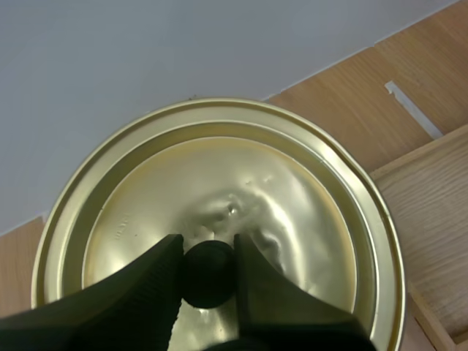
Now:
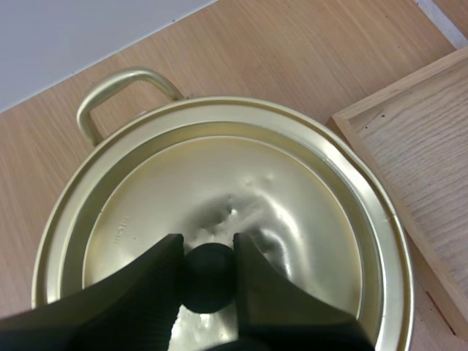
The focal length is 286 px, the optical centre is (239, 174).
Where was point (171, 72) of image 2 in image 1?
hidden
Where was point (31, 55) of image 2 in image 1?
hidden
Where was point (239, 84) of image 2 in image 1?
hidden
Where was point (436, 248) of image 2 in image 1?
[419, 285]
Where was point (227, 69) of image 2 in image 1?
hidden
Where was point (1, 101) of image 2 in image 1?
hidden
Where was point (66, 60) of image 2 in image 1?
hidden
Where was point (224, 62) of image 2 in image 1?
hidden
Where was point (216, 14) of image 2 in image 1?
hidden
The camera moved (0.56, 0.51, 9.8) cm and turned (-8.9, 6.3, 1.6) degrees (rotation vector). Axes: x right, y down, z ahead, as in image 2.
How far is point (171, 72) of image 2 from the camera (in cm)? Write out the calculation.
Match in image 1: hidden, so can't triangulate
Estimated depth ≈ 23.4 cm
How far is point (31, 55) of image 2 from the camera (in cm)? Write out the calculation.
Match in image 1: hidden, so can't triangulate
Estimated depth ≈ 22.9 cm
